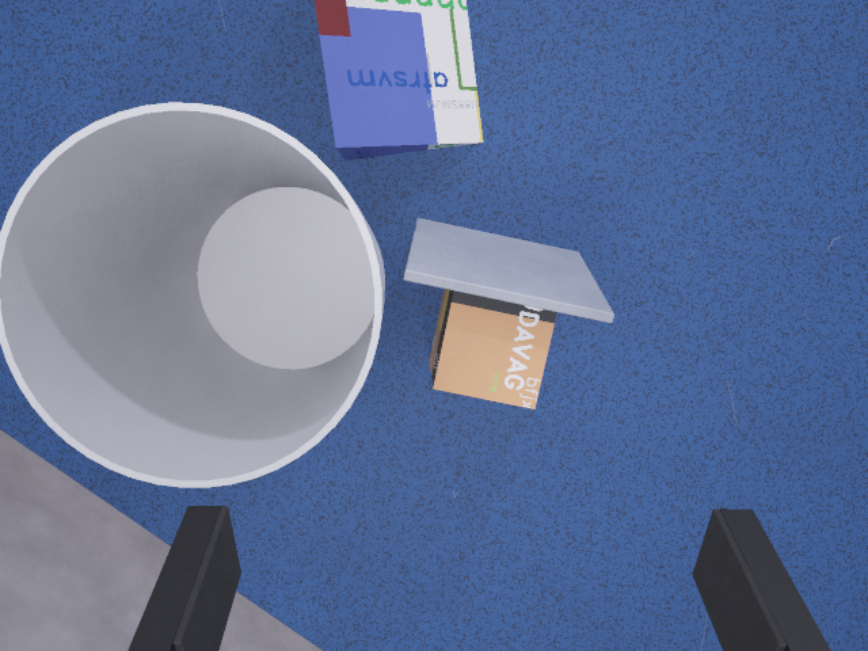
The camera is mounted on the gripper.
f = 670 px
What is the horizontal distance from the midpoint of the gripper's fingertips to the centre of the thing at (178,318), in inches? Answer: 3.4 inches
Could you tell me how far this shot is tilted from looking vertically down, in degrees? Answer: 6°
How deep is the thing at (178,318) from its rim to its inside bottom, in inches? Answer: 5.7 inches
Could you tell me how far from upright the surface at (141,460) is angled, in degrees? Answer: 2°
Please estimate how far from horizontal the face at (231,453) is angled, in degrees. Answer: 88°
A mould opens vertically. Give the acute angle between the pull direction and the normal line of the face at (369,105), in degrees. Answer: 31°
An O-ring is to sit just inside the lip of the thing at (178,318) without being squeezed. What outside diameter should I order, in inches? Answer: 3.9 inches
